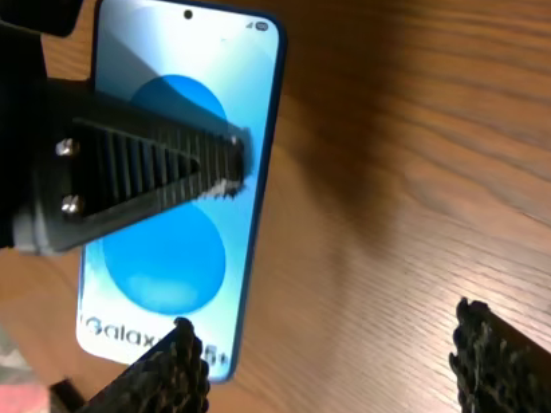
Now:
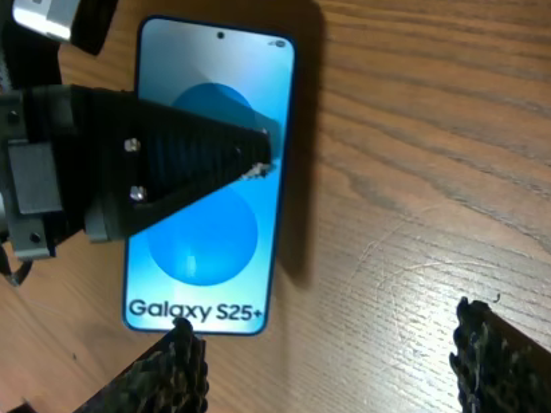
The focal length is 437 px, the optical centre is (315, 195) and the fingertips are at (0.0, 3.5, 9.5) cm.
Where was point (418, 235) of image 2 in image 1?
[471, 241]
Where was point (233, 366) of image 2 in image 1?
[270, 359]
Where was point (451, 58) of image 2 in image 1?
[516, 62]
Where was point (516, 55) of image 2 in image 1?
out of view
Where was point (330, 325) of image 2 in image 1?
[372, 325]
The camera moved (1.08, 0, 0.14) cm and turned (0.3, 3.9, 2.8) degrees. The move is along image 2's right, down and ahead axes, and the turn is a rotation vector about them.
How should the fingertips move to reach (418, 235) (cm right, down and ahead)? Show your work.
In image 1: (471, 241)
Lens distortion: small
Corrected for the turn = (471, 241) rotated by (-0.3, -3.9, -2.8) degrees = (440, 235)
Disparity in x = 440 - 418 = 22 px
Pixels from centre = 440 - 315 = 125 px
Depth = (focal length * move right - pixels from centre * move ahead) / disparity = (437 * 1.08 - 125 * 0.14) / 22 = (471.96 - 17.5) / 22 = 454.46 / 22 = 20.7 cm
Right of the camera = (x - centre x) * depth / focal length = (418 - 315) * 20.7 / 437 = 4.9 cm
Down from the camera = (y - centre y) * depth / focal length = (235 - 195) * 20.7 / 437 = 1.9 cm
Offset = (right, down, depth) - fingertips = (4.9, 1.9, 20.7) - (0.0, 3.5, 9.5) = (4.9, -1.6, 11.2) cm
Between the fingers? no
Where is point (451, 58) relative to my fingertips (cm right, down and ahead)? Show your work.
In image 1: (516, 62)
Lens distortion: small
Corrected for the turn = (516, 62) rotated by (-0.3, -3.9, -2.8) degrees = (474, 59)
Disparity in x = 474 - 451 = 23 px
Pixels from centre = 474 - 315 = 159 px
Depth = (focal length * move right - pixels from centre * move ahead) / disparity = (437 * 1.08 - 159 * 0.14) / 23 = (471.96 - 22.26) / 23 = 449.7 / 23 = 19.6 cm
Right of the camera = (x - centre x) * depth / focal length = (451 - 315) * 19.6 / 437 = 6.1 cm
Down from the camera = (y - centre y) * depth / focal length = (58 - 195) * 19.6 / 437 = -6.1 cm
Offset = (right, down, depth) - fingertips = (6.1, -6.1, 19.6) - (0.0, 3.5, 9.5) = (6.1, -9.6, 10.1) cm
Between the fingers? no
